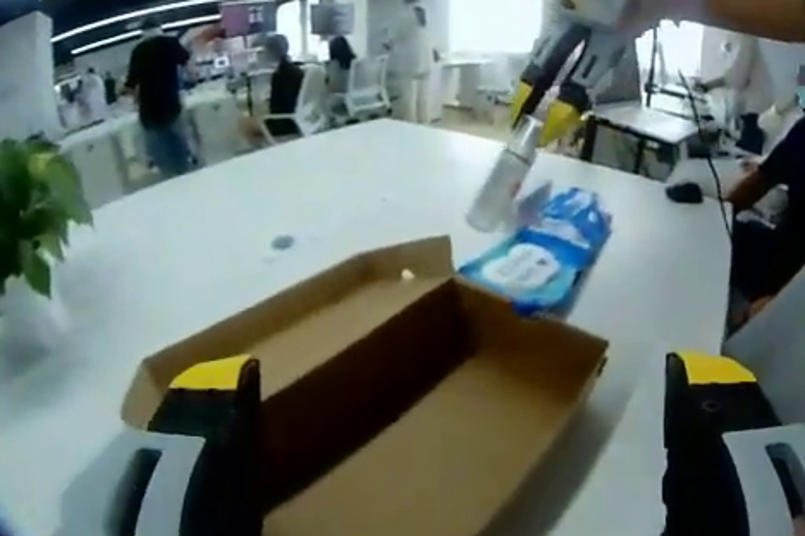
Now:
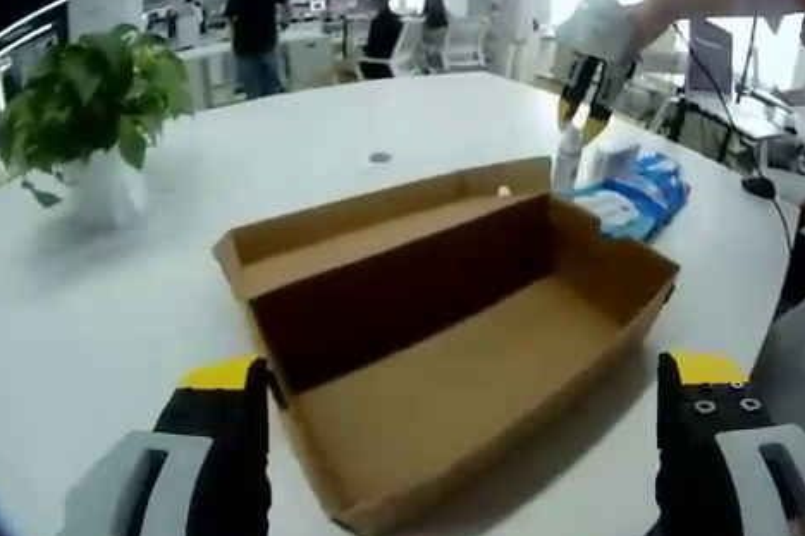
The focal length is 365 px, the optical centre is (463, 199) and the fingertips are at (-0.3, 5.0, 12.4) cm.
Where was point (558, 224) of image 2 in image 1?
[470, 309]
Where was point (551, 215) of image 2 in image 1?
[461, 301]
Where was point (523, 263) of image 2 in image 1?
[446, 349]
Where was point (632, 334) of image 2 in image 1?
[578, 409]
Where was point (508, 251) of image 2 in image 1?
[423, 346]
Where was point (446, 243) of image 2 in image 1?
[355, 353]
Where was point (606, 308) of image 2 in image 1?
[547, 385]
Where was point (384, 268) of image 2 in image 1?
[292, 399]
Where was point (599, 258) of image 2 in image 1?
[523, 339]
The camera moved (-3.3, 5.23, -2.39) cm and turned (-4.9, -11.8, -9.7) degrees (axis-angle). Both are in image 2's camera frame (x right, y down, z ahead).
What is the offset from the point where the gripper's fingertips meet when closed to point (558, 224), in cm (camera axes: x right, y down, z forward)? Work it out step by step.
Match in image 1: (470, 309)
Lens distortion: small
With the camera's turn undone = (470, 309) rotated by (4.9, 11.8, 9.7) degrees = (529, 284)
Shift in y = 284 - 224 = 60 px
Pixels from centre = 284 - 199 = 85 px
Depth = (focal length * move down - pixels from centre * move ahead) / shift = (365 * 5.23 - 85 * (-2.39)) / 60 = (1908.95 - (-203.15)) / 60 = 2112.1 / 60 = 35.2 cm
Right of the camera ≈ 9.3 cm
Down from the camera ≈ 2.5 cm
Offset = (right, down, depth) - fingertips = (9.3, 2.5, 35.2) - (-0.3, 5.0, 12.4) = (9.6, -2.5, 22.8) cm
Between the fingers? no
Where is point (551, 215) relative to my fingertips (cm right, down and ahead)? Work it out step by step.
Match in image 1: (461, 301)
Lens distortion: small
With the camera's turn undone = (461, 301) rotated by (4.9, 11.8, 9.7) degrees = (521, 274)
Shift in y = 274 - 215 = 59 px
Pixels from centre = 274 - 199 = 75 px
Depth = (focal length * move down - pixels from centre * move ahead) / shift = (365 * 5.23 - 75 * (-2.39)) / 59 = (1908.95 - (-179.25)) / 59 = 2088.2 / 59 = 35.4 cm
Right of the camera ≈ 8.7 cm
Down from the camera ≈ 1.6 cm
Offset = (right, down, depth) - fingertips = (8.7, 1.6, 35.4) - (-0.3, 5.0, 12.4) = (9.0, -3.4, 23.0) cm
Between the fingers? no
